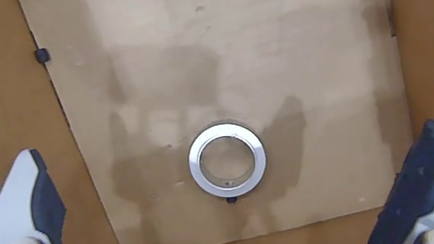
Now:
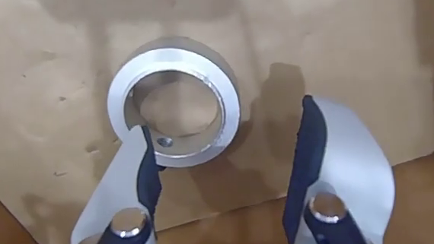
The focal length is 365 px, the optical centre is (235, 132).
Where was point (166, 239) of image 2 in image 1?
out of view
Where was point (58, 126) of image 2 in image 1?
[160, 164]
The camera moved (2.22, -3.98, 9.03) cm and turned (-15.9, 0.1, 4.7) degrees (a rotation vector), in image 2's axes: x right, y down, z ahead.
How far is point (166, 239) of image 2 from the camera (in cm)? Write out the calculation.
In image 1: out of view, so can't triangulate
Depth ≈ 17.7 cm
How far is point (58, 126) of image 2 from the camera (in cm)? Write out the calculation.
In image 1: (160, 164)
Lens distortion: small
Corrected for the turn = (160, 164) rotated by (15.9, -0.1, -4.7) degrees = (157, 68)
Shift in x = 157 - 58 = 99 px
Pixels from centre = 157 - 235 = -78 px
Depth = (focal length × move right - pixels from centre × move ahead) / shift = (365 × 2.22 - (-78) × 9.03) / 99 = (810.3 - (-704.34)) / 99 = 1514.64 / 99 = 15.3 cm
